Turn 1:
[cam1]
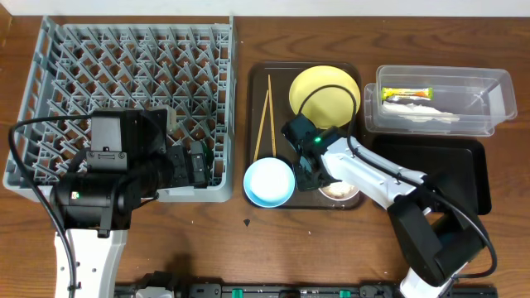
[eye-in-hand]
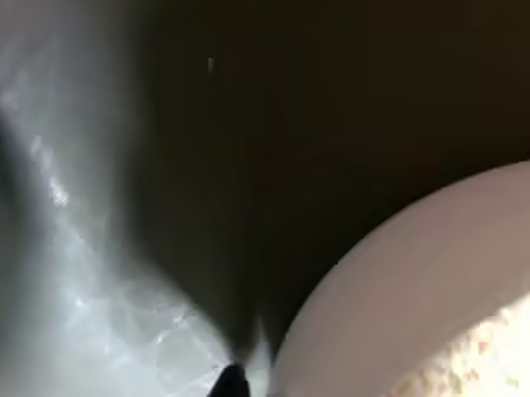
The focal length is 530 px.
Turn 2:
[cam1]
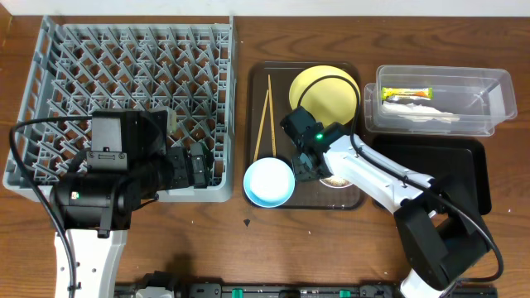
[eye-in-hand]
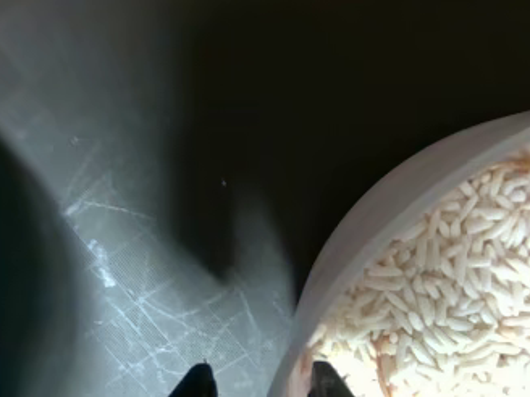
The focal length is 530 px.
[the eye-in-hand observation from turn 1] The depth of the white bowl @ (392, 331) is 6.7 centimetres.
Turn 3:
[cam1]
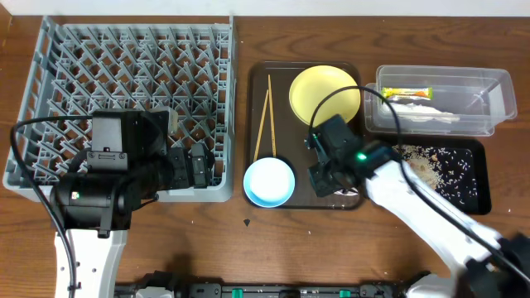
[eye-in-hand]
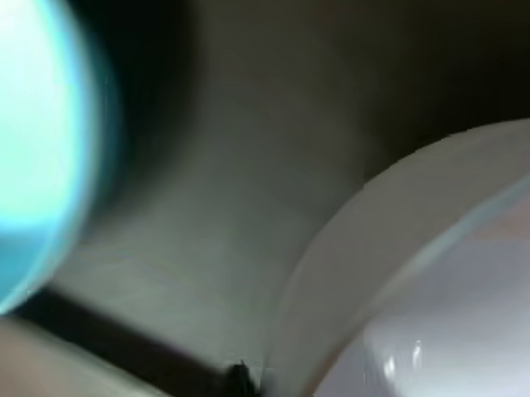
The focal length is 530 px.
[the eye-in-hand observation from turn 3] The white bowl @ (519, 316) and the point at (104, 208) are 12.9 centimetres apart.
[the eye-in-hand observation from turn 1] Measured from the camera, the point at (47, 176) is 8.7 centimetres away.
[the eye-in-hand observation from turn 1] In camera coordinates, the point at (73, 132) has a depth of 8.4 centimetres.
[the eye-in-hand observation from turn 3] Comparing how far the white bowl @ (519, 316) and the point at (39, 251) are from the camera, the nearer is the white bowl @ (519, 316).
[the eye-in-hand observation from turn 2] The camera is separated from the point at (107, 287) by 11.5 centimetres.
